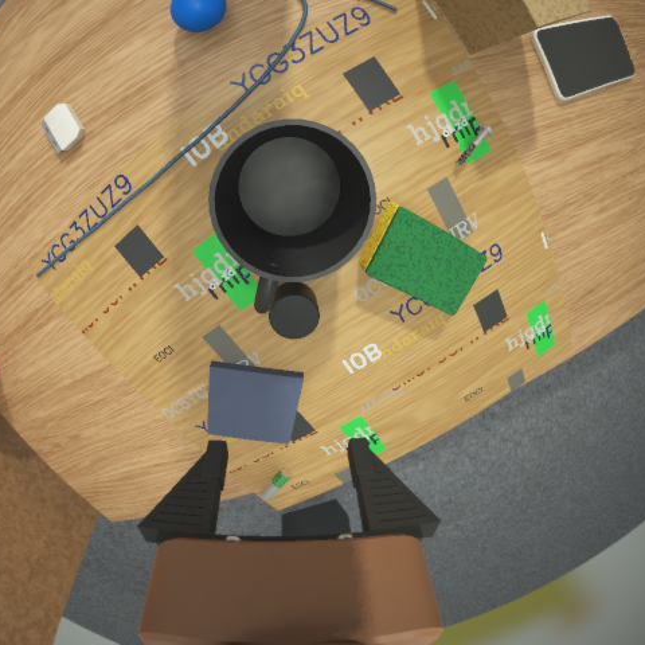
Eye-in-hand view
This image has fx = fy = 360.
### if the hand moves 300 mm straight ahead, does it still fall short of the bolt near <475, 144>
no

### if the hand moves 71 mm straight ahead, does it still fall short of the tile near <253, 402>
yes

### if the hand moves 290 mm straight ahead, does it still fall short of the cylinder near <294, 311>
no

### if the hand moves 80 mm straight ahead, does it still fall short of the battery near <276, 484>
yes

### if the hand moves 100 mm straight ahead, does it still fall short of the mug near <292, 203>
yes

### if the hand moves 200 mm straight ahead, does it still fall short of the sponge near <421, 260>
no

